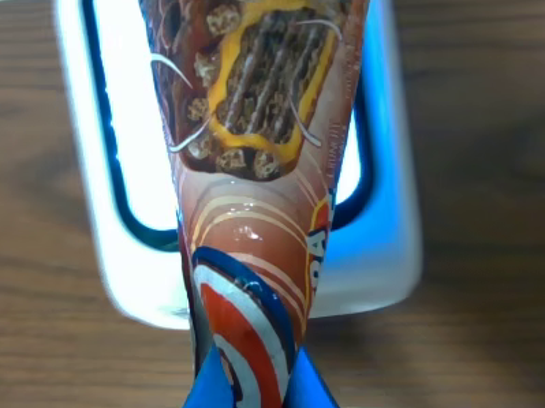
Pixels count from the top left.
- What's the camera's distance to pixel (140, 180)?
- 11.6 cm.
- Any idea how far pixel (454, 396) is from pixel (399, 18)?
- 15.5 cm.
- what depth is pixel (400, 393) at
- 16.3 cm.
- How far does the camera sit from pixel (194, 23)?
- 6.0 cm.
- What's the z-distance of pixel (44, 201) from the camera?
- 19.7 cm.
